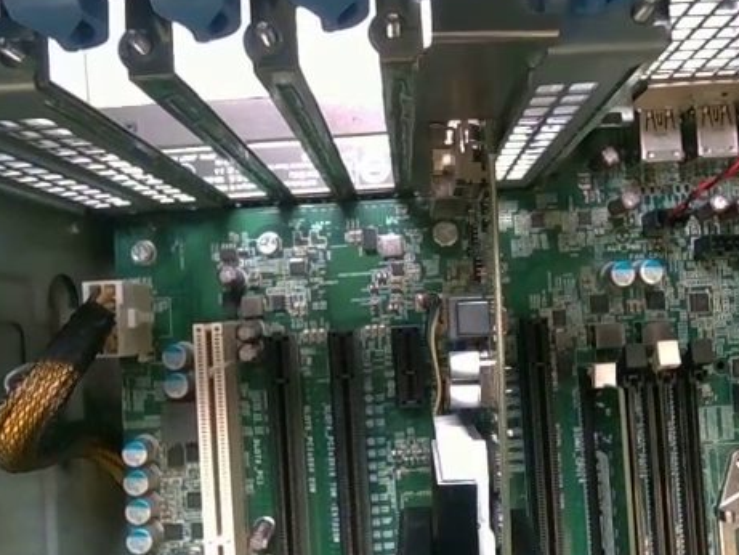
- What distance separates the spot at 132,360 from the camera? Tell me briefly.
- About 21.3 cm.
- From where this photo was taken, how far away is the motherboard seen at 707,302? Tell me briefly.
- Approximately 20.1 cm.
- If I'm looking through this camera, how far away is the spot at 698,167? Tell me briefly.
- About 20.2 cm.
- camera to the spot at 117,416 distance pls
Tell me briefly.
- The spot at 117,416 sits about 21.4 cm away.
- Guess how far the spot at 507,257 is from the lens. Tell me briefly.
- About 20.8 cm from the camera.
